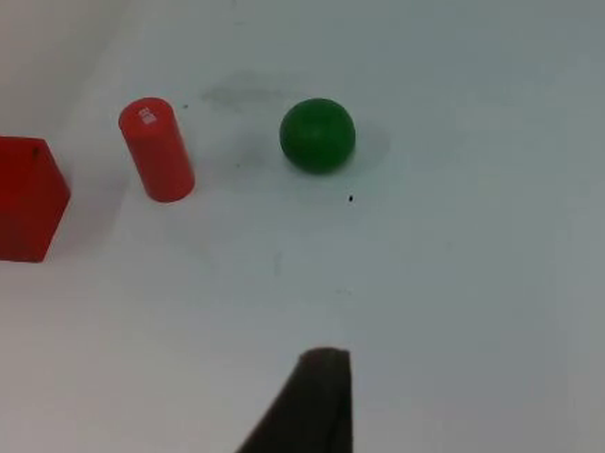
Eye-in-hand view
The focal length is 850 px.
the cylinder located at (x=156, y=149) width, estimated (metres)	0.03
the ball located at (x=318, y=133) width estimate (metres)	0.04
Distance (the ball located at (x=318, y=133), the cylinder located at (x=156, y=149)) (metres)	0.09
